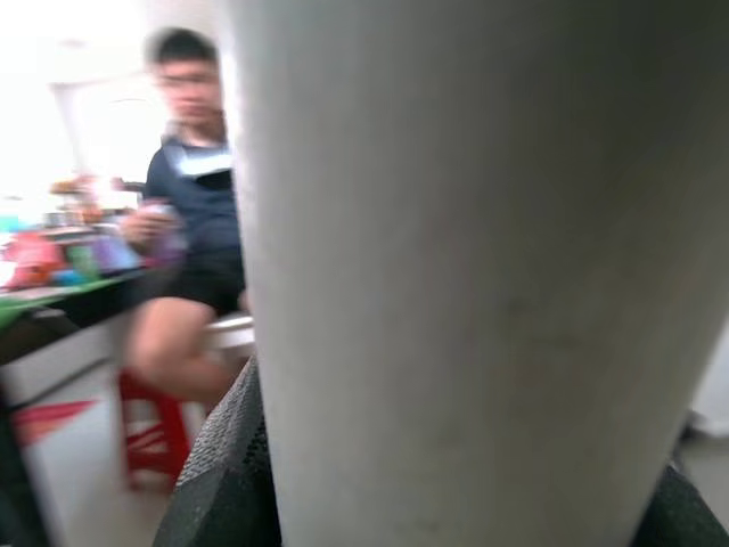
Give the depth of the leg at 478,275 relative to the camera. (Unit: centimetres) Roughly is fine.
Approx. 4 centimetres.
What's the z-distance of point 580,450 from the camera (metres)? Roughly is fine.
Approx. 0.05 metres.
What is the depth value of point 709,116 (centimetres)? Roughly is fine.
Approx. 4 centimetres.
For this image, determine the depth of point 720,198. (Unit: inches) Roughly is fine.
Approx. 2 inches.
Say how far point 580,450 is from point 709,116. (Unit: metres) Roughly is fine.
Approx. 0.04 metres.
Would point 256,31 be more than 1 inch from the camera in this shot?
Yes.
